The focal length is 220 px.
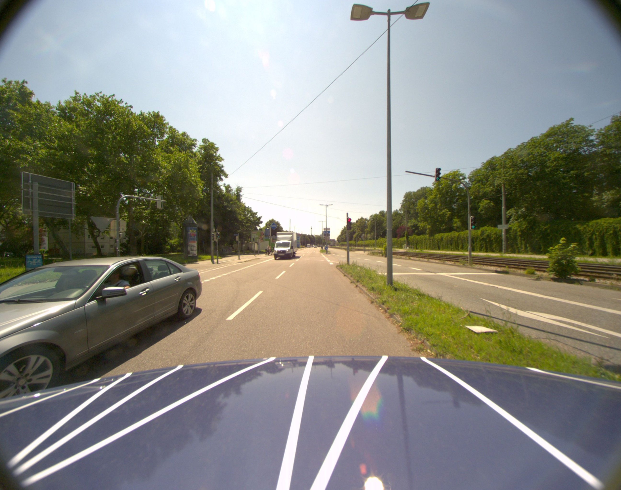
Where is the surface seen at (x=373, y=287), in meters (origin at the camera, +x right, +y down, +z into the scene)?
(2.11, 1.36, 7.43)

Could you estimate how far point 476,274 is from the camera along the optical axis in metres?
11.7

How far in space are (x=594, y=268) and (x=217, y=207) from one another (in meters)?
52.2

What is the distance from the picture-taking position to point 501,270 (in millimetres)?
12590

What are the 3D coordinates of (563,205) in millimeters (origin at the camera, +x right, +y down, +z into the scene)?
(23751, -3944, 20600)

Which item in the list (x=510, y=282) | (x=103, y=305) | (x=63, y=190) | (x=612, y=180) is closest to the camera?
(x=103, y=305)

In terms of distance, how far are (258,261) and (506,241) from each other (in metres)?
28.1

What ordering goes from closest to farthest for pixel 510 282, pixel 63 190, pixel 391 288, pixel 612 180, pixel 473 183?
1. pixel 391 288
2. pixel 510 282
3. pixel 63 190
4. pixel 612 180
5. pixel 473 183

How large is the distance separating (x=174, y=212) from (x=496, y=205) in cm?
4952

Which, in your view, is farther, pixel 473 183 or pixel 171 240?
pixel 171 240

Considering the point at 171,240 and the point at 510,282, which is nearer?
the point at 510,282

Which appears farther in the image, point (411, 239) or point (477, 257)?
point (411, 239)

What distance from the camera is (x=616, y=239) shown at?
16058 millimetres

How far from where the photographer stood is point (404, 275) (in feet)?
37.1

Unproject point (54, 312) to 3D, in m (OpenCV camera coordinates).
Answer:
(-3.12, 0.78, 2.65)

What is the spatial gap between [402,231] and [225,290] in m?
54.1

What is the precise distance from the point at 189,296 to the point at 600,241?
27923mm

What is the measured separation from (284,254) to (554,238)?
1019 inches

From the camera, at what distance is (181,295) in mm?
4622

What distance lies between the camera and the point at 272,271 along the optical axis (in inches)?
562

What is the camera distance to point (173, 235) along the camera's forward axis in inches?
2487

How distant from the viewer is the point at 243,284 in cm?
981

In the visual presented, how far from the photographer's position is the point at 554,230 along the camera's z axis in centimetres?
1999
